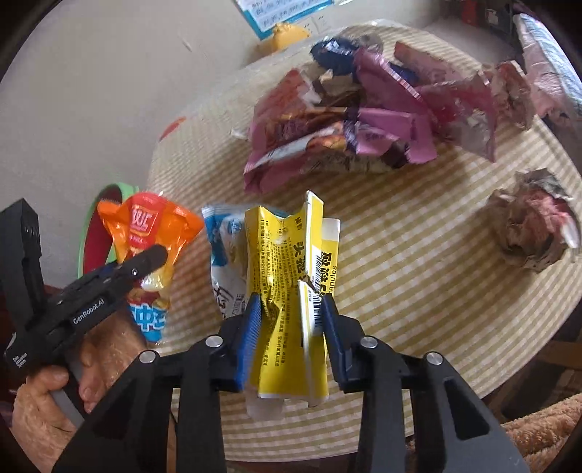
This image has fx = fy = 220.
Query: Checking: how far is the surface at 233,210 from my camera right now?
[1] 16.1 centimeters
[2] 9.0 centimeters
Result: [1] 16.1 centimeters
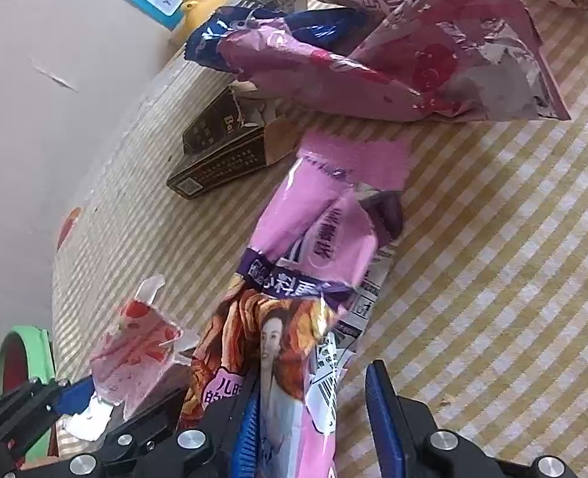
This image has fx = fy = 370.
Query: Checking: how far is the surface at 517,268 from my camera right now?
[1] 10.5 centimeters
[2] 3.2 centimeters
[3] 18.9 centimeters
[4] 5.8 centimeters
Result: [1] 10.5 centimeters
